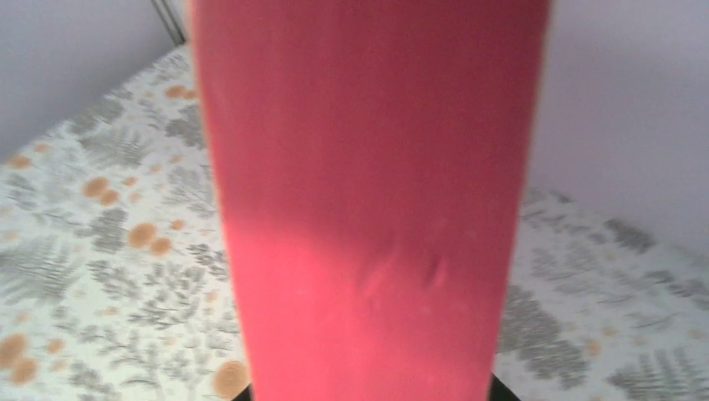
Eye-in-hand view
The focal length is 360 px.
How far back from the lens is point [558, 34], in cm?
34.8

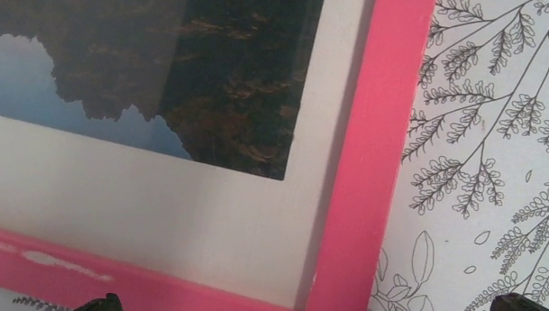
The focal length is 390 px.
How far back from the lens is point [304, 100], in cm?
15.2

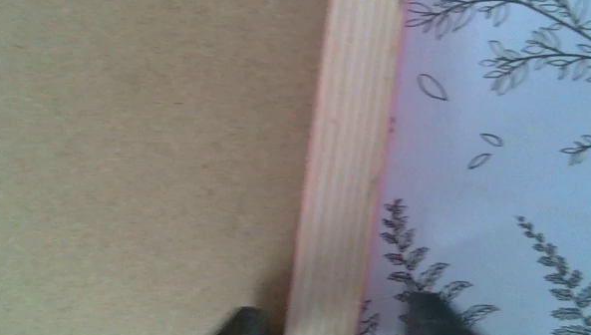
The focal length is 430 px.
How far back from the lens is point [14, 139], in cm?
11.0

